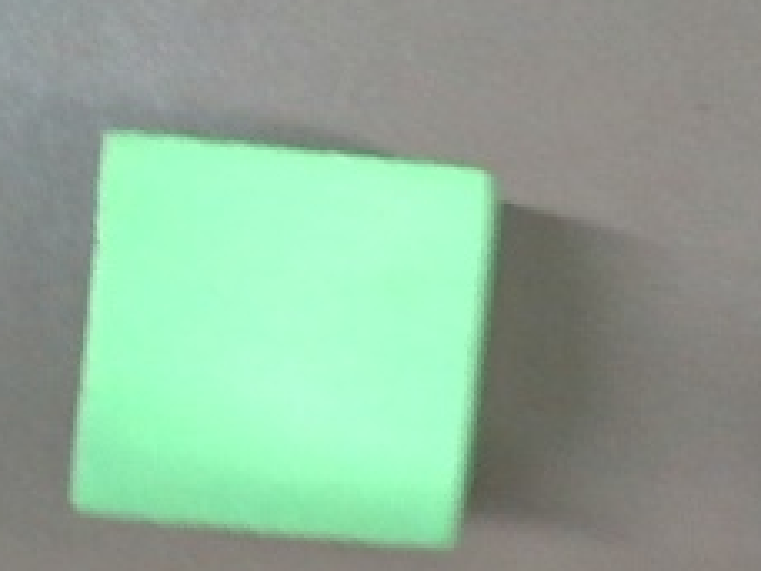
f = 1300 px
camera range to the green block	19.8 cm
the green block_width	6.1 cm
